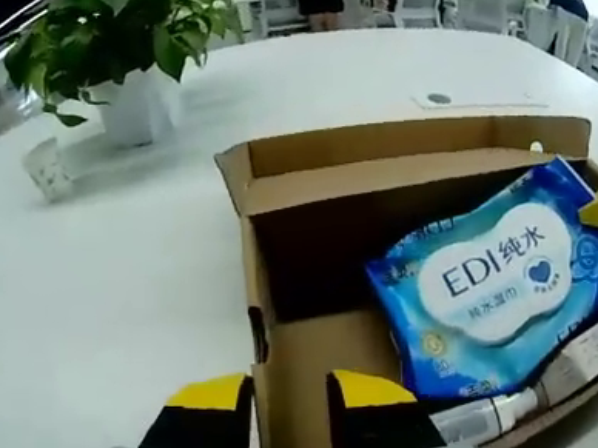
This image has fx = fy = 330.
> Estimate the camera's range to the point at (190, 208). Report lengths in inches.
I'd say 13.6 in.
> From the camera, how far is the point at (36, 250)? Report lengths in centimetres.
About 33.4 cm.
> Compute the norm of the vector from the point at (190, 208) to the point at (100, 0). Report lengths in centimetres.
approx 26.9 cm
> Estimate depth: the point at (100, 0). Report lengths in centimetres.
Depth: 24.5 cm.
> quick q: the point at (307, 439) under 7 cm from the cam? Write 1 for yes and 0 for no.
0
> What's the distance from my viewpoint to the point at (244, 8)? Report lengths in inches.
The depth is 104.7 in.
